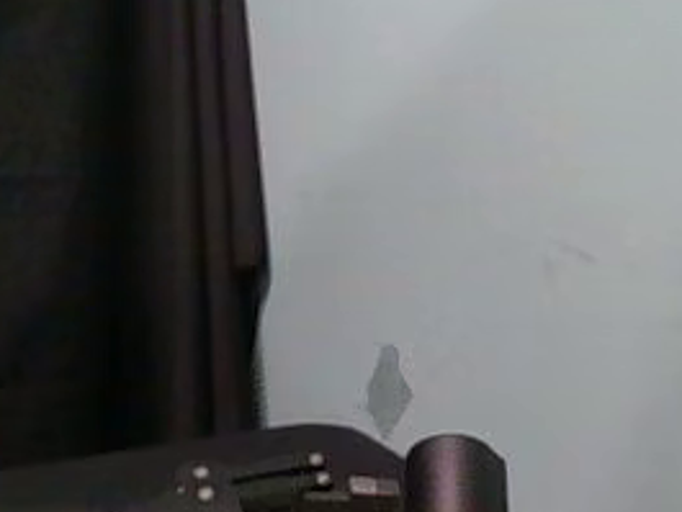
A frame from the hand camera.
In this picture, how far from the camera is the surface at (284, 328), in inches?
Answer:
about 36.9 in
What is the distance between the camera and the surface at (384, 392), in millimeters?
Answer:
about 787 mm
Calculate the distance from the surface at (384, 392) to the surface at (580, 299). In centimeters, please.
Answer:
about 24.8 cm
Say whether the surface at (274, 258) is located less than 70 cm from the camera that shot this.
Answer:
no
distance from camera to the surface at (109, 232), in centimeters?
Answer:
about 96.1 cm
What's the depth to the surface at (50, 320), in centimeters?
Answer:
about 94.2 cm
